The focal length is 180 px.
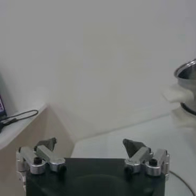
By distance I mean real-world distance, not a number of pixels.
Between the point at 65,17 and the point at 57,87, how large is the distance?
268mm

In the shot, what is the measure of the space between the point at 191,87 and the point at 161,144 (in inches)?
10.18

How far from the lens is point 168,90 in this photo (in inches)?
15.41

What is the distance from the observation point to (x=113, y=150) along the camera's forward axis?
0.60 m

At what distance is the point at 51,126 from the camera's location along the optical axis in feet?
2.48

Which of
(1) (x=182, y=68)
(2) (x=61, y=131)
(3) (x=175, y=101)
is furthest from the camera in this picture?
(2) (x=61, y=131)

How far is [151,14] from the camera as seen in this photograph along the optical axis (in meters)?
0.62

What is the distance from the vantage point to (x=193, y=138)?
523 millimetres

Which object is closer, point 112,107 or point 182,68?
point 182,68

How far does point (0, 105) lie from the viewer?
70.5 centimetres

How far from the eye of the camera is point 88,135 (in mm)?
752

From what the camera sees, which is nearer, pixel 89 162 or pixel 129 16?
pixel 89 162

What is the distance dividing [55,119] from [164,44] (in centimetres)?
51.7

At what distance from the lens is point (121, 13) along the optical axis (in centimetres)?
62.9

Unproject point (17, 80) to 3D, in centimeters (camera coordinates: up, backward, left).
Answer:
(7.5, -71.5, 33.9)

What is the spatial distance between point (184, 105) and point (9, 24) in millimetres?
675

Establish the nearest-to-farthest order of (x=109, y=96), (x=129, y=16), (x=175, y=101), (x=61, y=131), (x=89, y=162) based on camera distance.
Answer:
(x=89, y=162), (x=175, y=101), (x=129, y=16), (x=109, y=96), (x=61, y=131)

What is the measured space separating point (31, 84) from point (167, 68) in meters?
0.54

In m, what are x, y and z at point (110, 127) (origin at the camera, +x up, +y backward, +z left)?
(-0.121, -0.735, -0.051)

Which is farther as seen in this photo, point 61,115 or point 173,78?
point 61,115

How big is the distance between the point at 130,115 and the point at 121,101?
0.07 metres

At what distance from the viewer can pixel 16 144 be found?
2.588 ft

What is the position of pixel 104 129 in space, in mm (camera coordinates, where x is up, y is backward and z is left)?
(-131, -740, -24)
